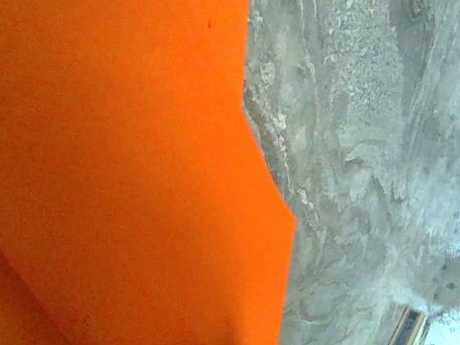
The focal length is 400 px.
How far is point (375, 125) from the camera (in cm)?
17.5
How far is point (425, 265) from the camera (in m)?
0.419
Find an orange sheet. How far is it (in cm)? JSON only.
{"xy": [77, 111], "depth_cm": 5.5}
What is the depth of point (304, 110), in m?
0.121
